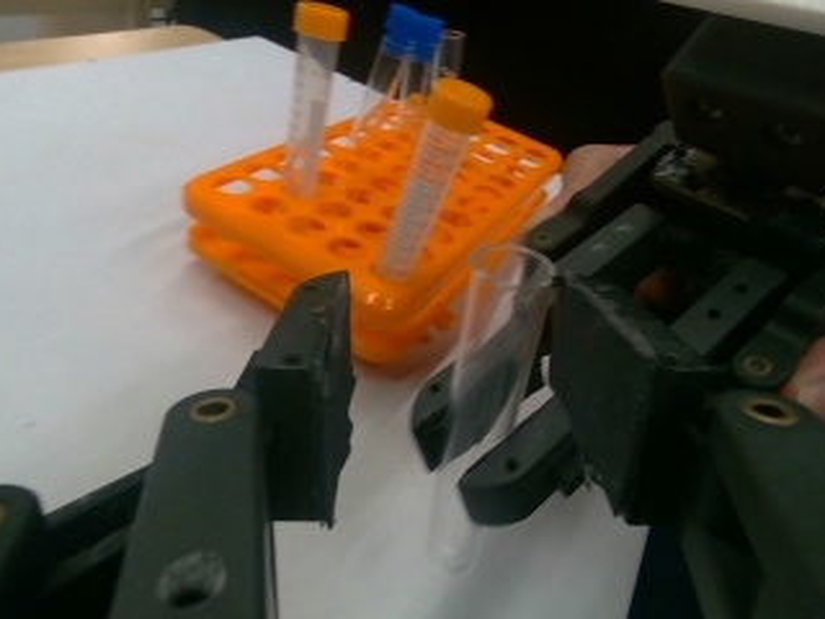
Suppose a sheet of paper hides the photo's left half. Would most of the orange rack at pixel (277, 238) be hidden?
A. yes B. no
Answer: A. yes
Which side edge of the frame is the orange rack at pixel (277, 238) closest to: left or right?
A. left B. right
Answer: A. left
